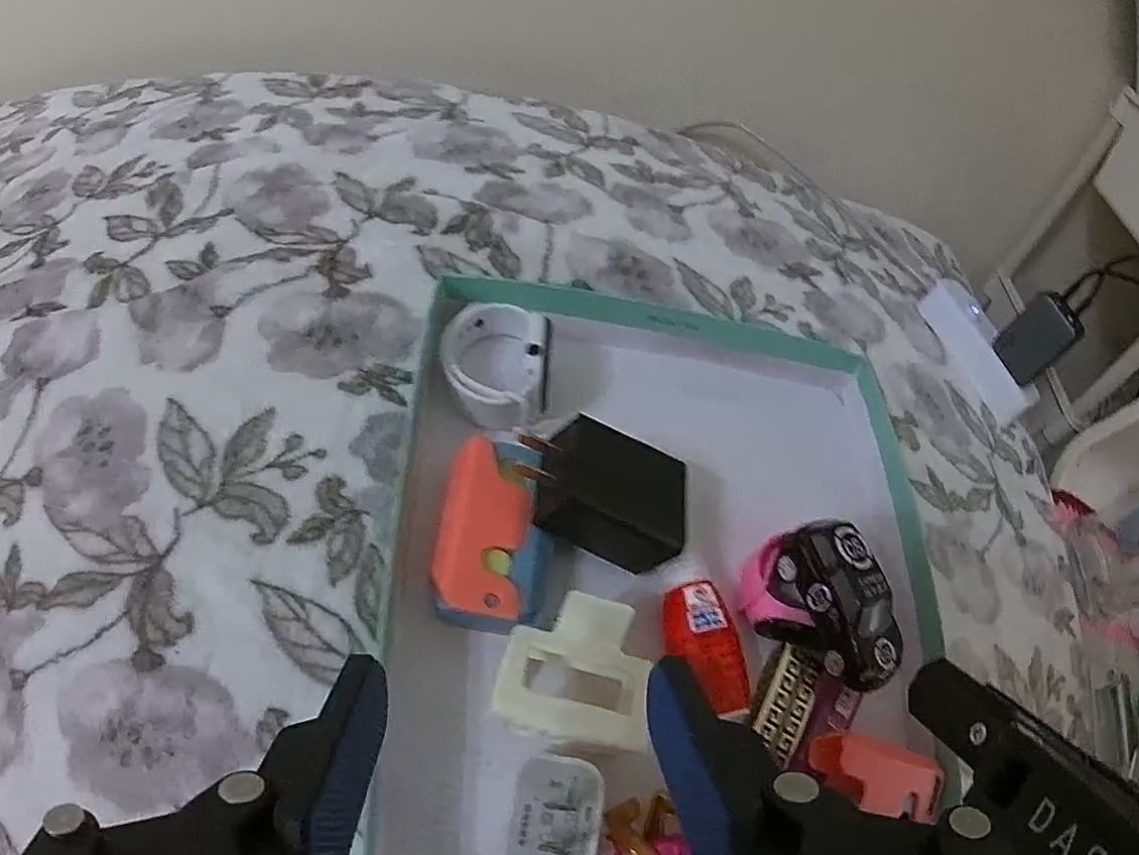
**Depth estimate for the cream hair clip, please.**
I'd say 19.6 cm.

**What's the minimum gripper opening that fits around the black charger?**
My estimate is 4.7 cm.

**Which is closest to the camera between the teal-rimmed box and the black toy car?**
The black toy car is in front.

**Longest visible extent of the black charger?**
It's about 7.8 cm long.

